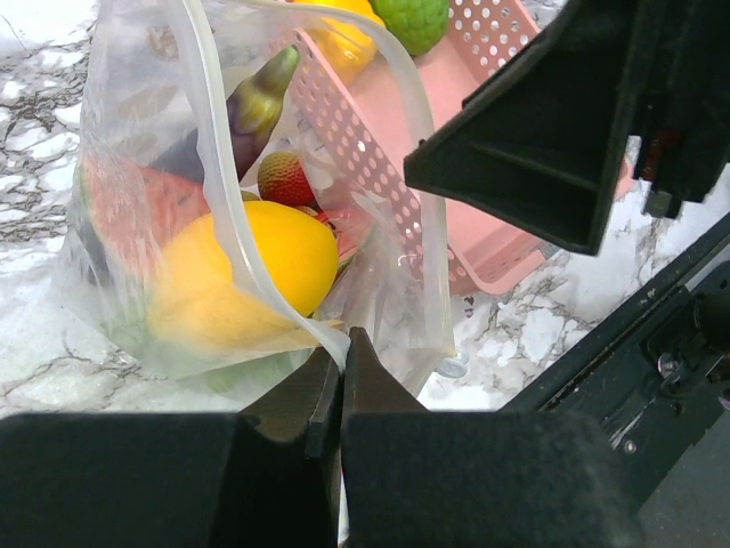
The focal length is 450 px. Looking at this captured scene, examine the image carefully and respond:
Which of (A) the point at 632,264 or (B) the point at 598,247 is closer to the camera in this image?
(B) the point at 598,247

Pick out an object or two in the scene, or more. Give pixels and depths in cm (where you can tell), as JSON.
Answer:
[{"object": "dark eggplant", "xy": [257, 109], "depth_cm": 20.3}, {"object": "yellow lemon", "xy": [295, 257], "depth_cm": 18.8}, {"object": "watermelon slice", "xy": [138, 206]}, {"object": "red berry", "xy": [286, 178], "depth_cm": 23.4}, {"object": "clear zip-top bag", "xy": [388, 171]}, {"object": "zipper", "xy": [218, 171]}]

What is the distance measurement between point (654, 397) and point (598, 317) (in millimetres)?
98

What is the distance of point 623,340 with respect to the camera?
454mm

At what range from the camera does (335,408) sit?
85 millimetres

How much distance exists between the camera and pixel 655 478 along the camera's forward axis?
0.422 m

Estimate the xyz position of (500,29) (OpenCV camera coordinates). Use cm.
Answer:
(12.3, -23.4, 41.4)

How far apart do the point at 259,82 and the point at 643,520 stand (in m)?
0.480

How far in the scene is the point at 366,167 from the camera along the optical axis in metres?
0.342

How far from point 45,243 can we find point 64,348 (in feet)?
0.241

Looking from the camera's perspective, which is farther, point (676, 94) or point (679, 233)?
point (679, 233)

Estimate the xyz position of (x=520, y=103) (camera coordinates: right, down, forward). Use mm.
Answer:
(47, -54, 136)

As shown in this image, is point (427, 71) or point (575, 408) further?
point (427, 71)

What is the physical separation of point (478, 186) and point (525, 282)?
0.288 metres

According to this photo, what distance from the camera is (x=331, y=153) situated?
1.243 ft

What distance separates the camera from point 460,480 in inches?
1.18

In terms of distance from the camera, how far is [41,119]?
318mm

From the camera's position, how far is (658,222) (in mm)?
513
